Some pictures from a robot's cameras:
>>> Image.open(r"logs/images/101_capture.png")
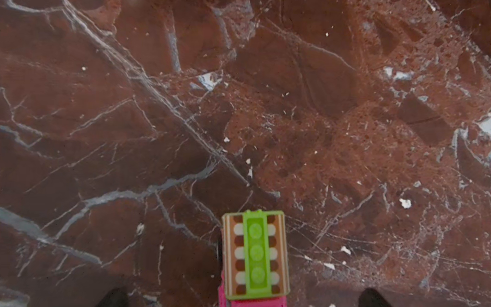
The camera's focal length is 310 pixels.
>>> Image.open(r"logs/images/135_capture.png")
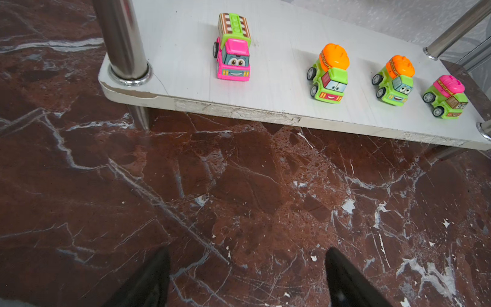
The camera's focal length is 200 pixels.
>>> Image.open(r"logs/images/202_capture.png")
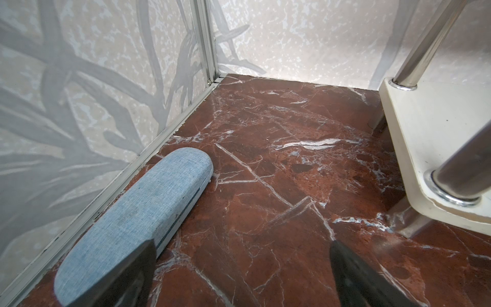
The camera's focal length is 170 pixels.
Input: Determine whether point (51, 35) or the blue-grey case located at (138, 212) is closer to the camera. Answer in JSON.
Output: {"value": "blue-grey case located at (138, 212)"}
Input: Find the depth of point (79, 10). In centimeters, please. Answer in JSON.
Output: {"value_cm": 21.0}
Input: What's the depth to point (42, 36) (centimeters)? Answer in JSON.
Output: {"value_cm": 18.6}
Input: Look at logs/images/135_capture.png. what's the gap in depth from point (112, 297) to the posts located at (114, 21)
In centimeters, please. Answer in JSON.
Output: {"value_cm": 5.0}
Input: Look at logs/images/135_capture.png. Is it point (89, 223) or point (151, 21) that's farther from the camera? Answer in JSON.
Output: {"value": "point (151, 21)"}
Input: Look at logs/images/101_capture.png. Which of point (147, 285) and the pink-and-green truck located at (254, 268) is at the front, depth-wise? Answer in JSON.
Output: {"value": "pink-and-green truck located at (254, 268)"}
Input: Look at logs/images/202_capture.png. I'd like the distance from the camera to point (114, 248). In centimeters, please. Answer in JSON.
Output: {"value_cm": 13.8}
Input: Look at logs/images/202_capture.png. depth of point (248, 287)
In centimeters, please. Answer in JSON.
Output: {"value_cm": 14.7}
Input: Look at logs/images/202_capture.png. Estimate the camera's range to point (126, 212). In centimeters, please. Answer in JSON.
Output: {"value_cm": 15.6}
